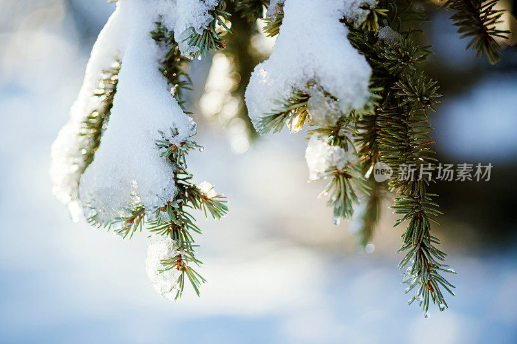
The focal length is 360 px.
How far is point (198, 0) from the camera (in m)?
0.258
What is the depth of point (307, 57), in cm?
22.4
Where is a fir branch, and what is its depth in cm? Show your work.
Pixel: (406, 147)
Edge pixels: (388, 2), (426, 310)
Apparent size = sqrt((426 - 388)^2 + (310 - 2)^2) = 310 px
Actual size ≈ 23.0 cm
Depth = focal length * actual size / apparent size = 360 * 23.0 / 310 = 26.7 cm
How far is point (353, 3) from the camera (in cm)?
22.8
